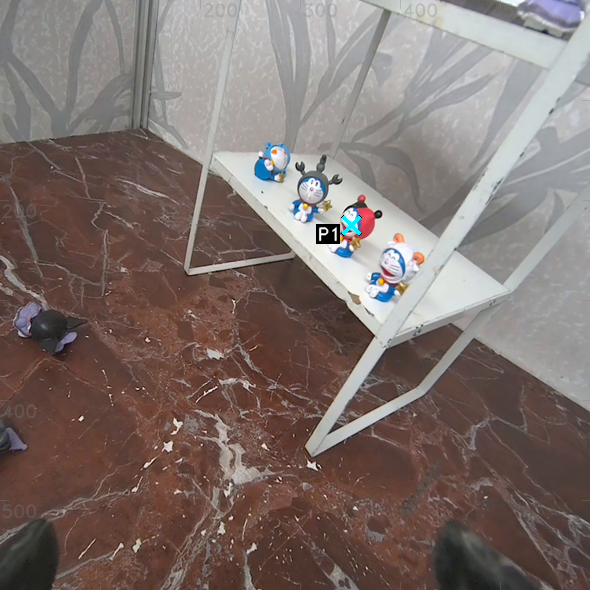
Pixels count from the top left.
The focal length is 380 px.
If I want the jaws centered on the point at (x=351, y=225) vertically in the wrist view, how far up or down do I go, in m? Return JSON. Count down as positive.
{"down_m": -0.009}

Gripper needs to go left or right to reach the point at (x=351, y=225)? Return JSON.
{"value": "right"}

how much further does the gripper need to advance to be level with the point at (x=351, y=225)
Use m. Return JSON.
{"value_m": 0.259}

